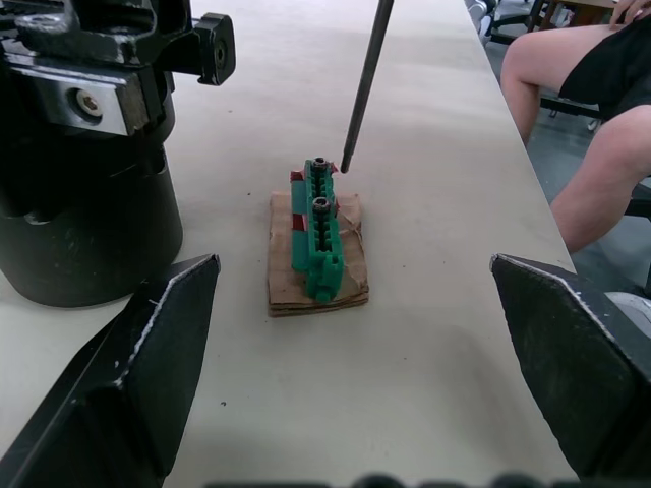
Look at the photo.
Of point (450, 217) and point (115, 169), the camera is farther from point (450, 217).
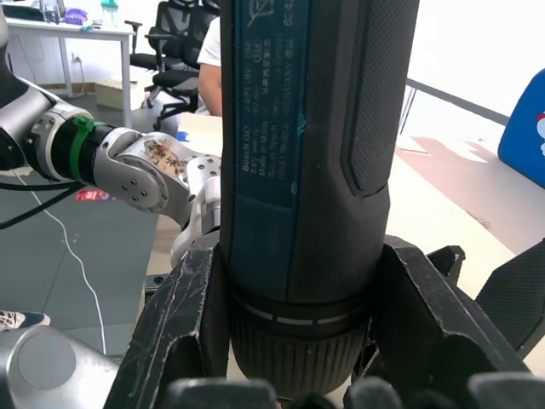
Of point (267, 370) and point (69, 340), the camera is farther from point (69, 340).
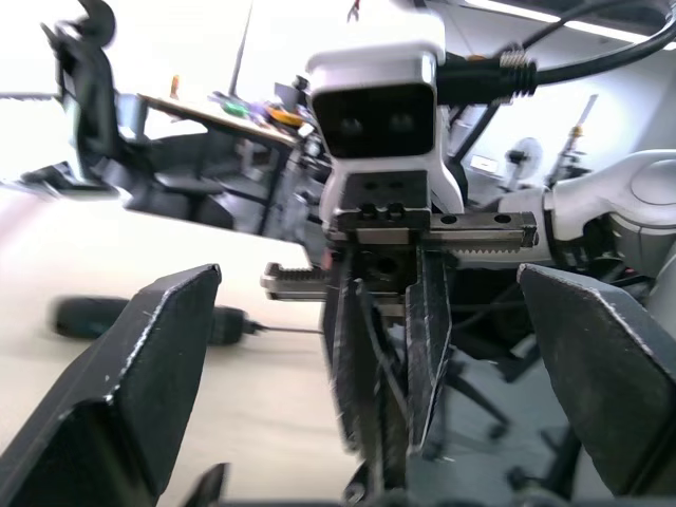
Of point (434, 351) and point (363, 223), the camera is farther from point (363, 223).
